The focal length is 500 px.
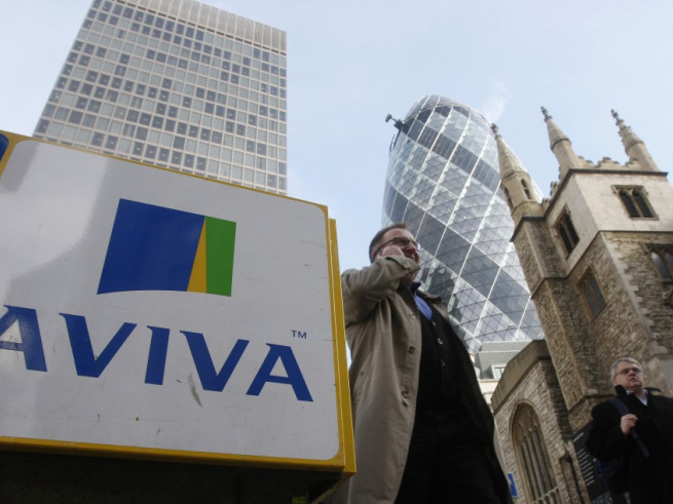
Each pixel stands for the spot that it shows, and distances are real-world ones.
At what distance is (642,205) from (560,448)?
1006 centimetres

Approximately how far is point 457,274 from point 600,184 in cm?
4520

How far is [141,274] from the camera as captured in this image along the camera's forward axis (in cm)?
137

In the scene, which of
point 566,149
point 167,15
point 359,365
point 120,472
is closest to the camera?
point 120,472

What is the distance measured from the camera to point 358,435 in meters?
1.84

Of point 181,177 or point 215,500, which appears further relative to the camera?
point 181,177

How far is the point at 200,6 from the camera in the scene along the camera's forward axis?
63138 millimetres

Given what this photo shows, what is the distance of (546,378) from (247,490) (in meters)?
20.9

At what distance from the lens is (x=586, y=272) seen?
767 inches

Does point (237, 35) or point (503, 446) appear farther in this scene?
point (237, 35)

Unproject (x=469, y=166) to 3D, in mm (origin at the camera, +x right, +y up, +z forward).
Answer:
(18778, 12099, 71765)

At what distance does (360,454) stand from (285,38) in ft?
238

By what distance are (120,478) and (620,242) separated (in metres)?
20.4

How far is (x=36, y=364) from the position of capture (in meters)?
1.13

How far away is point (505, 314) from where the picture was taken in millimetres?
61973

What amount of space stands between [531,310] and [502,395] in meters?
42.6

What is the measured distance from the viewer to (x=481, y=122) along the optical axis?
80.3m

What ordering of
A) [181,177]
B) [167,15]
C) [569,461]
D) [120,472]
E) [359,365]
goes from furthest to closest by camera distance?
[167,15] → [569,461] → [359,365] → [181,177] → [120,472]

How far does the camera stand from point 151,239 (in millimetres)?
1458

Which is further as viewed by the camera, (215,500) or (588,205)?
(588,205)

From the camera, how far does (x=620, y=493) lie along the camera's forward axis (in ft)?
12.3

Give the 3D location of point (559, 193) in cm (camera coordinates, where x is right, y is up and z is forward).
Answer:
(955, 251, 2182)

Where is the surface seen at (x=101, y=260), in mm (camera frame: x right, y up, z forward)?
(-638, -22, 1339)
